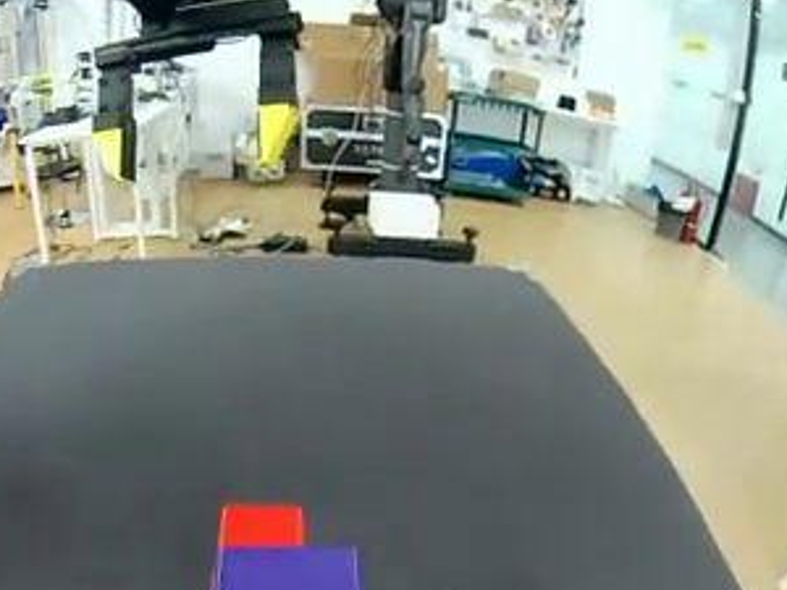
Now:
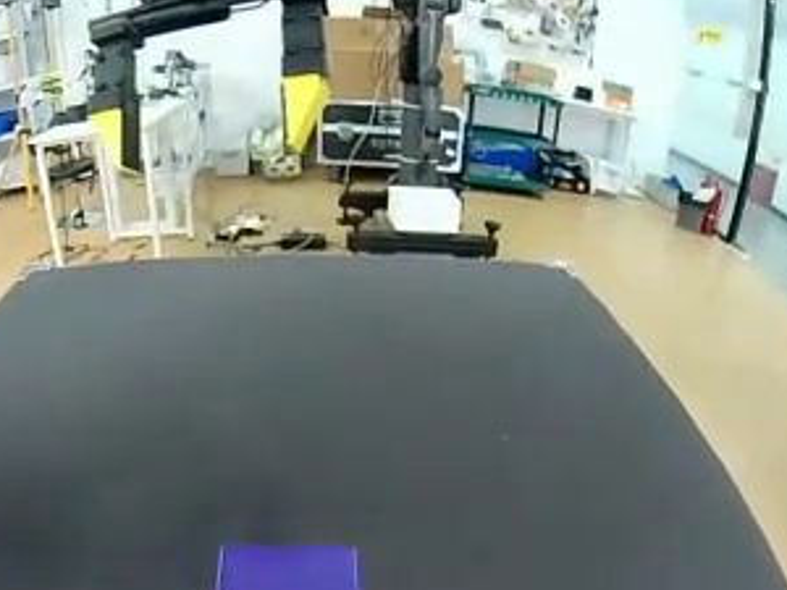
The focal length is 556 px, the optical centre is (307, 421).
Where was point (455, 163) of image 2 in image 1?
[436, 170]
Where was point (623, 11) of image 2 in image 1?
[609, 22]
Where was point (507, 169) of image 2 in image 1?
[488, 176]
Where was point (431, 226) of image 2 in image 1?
[410, 232]
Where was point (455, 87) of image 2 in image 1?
[438, 95]
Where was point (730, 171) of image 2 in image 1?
[711, 181]
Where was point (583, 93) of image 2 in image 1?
[567, 102]
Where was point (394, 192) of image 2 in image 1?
[375, 198]
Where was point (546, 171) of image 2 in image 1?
[527, 179]
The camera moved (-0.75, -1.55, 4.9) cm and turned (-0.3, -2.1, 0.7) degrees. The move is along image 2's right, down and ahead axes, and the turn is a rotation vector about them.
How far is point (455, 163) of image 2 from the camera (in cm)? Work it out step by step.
Match in image 1: (436, 170)
Lens distortion: too large to triangulate
Depth ≈ 338.0 cm
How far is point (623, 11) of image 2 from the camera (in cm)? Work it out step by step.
Match in image 1: (609, 22)
Lens distortion: too large to triangulate
Depth ≈ 315.2 cm
